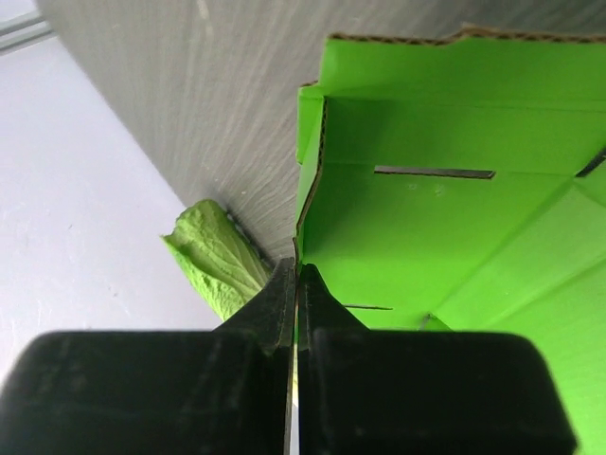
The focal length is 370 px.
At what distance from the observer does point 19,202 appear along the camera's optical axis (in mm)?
567

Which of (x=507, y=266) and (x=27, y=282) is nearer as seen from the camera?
(x=507, y=266)

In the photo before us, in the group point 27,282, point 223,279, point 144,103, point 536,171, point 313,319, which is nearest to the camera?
point 313,319

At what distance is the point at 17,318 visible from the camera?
0.550 m

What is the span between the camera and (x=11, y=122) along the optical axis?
576 mm

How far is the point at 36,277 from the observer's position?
22.23 inches

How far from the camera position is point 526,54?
83 mm

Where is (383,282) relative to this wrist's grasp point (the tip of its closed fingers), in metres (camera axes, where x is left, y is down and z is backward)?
(-0.041, 0.009, -0.029)

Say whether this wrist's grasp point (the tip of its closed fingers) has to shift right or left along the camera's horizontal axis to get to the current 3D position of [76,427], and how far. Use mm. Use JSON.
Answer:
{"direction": "left", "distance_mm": 16}

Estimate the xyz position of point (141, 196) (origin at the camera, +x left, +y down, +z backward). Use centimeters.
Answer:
(27.9, -5.2, -63.3)

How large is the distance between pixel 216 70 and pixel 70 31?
1.251 feet

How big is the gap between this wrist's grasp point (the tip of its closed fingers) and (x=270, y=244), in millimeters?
224

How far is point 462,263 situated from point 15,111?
0.701m

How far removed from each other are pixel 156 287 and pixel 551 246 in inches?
24.06

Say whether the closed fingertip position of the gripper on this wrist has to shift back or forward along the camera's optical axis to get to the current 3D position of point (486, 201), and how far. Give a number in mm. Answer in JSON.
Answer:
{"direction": "back", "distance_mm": 24}

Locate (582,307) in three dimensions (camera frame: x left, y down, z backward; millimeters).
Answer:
(-91, 26, -120)

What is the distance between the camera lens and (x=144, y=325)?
2.013 feet

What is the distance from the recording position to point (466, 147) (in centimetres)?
10.8

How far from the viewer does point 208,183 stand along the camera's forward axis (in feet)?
1.346

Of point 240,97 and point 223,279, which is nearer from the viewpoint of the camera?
point 240,97

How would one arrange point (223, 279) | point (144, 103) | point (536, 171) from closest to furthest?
point (536, 171), point (223, 279), point (144, 103)

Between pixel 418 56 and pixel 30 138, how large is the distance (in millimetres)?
687

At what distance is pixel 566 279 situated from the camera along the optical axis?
0.401ft

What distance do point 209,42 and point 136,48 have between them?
0.486 feet

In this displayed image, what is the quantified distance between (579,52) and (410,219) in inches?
2.75

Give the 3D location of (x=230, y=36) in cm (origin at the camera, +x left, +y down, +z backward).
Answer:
(4.0, -10.4, -20.2)

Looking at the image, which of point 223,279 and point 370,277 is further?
point 223,279
